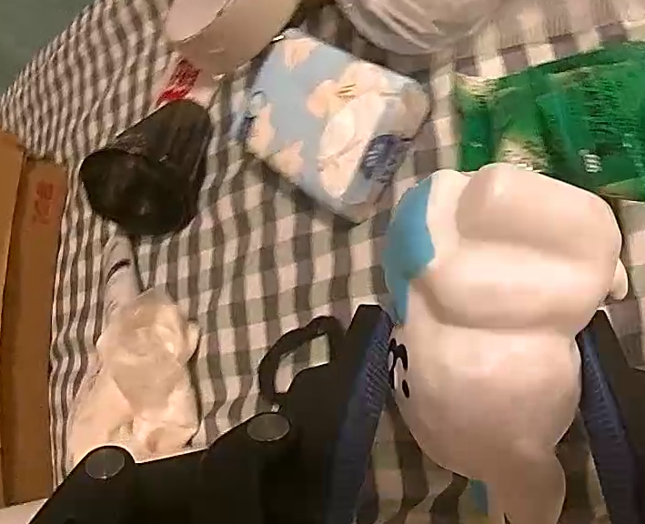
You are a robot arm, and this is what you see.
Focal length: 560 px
- ok so pixel (405, 439) and pixel (226, 372), which one is further away from the camera in this shot
= pixel (226, 372)
- Find the distance between pixel (176, 501) and the camera. Use inches.
= 3.0
- Identify the one closer to the camera: pixel (124, 236) or pixel (59, 93).
= pixel (124, 236)
- Estimate, in the real 3D scene, the distance from pixel (633, 169) to pixel (124, 236). Use inches.
= 10.2
- Which of pixel (633, 169) and pixel (388, 114) is the camera farther from?
= pixel (388, 114)
- How far is pixel (226, 372) from pixel (388, 114)? Use inches.
= 4.8
